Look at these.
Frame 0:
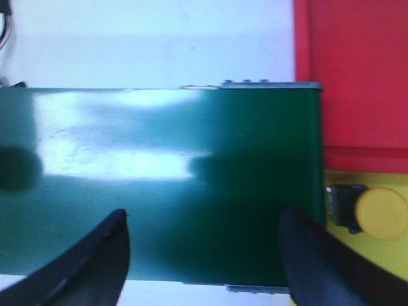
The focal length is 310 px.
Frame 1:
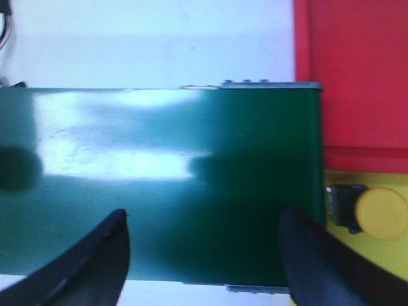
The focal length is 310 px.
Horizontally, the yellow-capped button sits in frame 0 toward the right.
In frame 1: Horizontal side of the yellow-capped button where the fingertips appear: left
